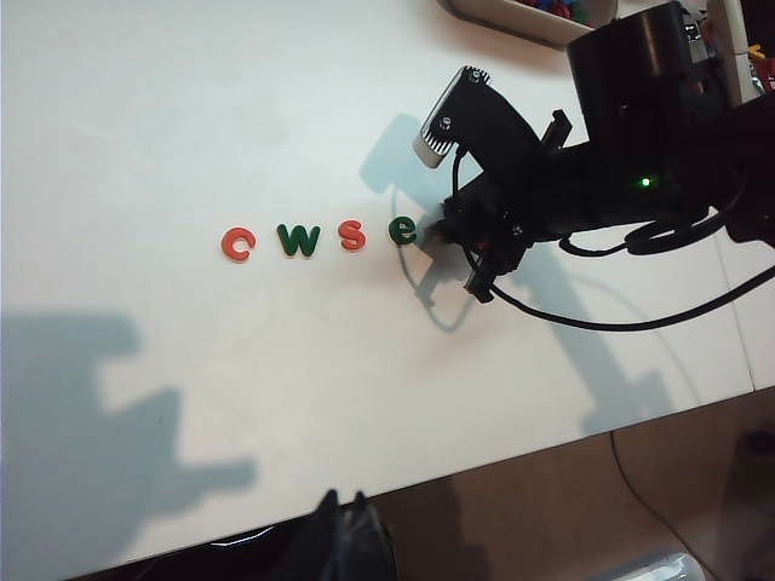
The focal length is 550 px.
Determine whether the gripper lies to the right or left of the green letter @ (297,239) in image coordinates.
right
Assess: does a 21 cm forward motion of the gripper leave the fingertips short of the green letter @ (297,239)?
yes
